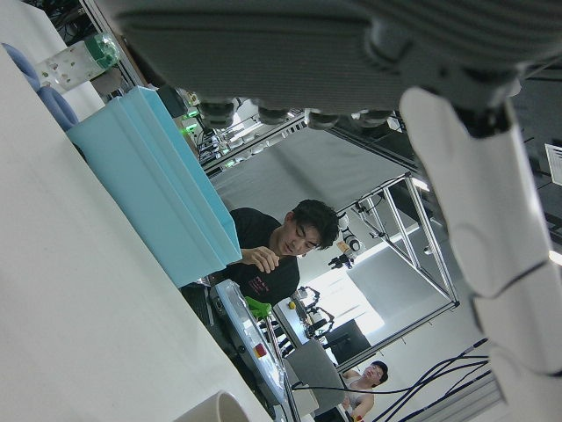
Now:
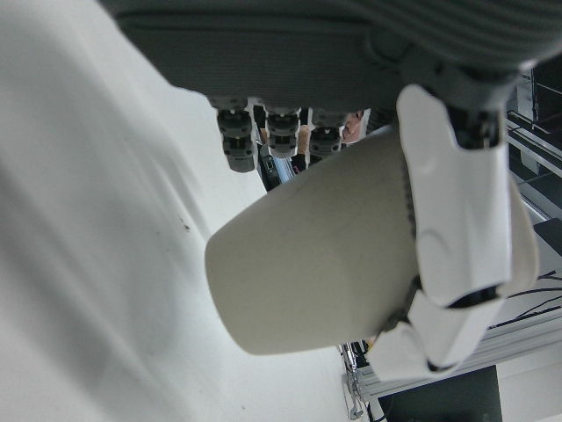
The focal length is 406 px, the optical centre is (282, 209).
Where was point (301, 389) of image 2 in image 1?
out of view
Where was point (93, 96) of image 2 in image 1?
[92, 392]
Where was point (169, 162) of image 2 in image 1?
[138, 395]
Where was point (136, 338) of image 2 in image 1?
out of view
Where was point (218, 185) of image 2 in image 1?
[172, 379]
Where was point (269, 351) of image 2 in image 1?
out of view
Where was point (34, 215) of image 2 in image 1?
out of view
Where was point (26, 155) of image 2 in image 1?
out of view
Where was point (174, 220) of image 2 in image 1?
out of view
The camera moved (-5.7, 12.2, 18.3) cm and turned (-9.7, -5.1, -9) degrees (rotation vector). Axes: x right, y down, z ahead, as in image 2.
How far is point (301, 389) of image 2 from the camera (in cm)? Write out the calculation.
In image 1: out of view, so can't triangulate
Depth by eye ≈ 38.8 cm
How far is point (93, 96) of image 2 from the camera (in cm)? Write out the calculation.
In image 1: (92, 392)
Lens distortion: small
Corrected for the turn = (92, 392) rotated by (9.7, 5.1, 9) degrees = (124, 284)
Shift in y = 284 - 96 = 188 px
Pixels from centre = 284 - 209 = 75 px
Depth = (focal length × move down - pixels from centre × move ahead) / shift = (406 × 12.2 - 75 × 18.3) / 188 = (4953.2 - 1372.5) / 188 = 3580.7 / 188 = 19.0 cm
